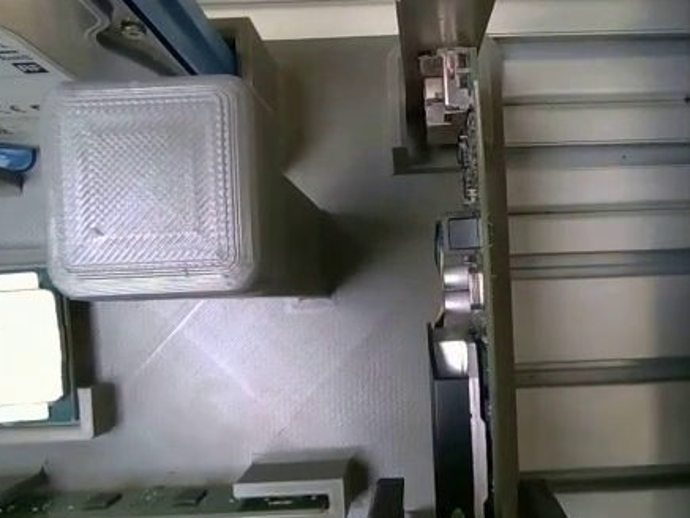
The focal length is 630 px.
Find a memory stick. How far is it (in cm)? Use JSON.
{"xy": [101, 502], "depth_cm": 21.1}
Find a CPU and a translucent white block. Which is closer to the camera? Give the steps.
CPU: at (0, 341), depth ≈ 20.3 cm
Translucent white block: at (152, 182), depth ≈ 7.9 cm
Comparison: 7.9 < 20.3
Closer to the camera: translucent white block
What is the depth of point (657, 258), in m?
0.225
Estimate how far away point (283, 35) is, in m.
0.223
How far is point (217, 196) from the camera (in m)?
0.080
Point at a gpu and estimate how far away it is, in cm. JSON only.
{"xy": [458, 442], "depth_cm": 14.5}
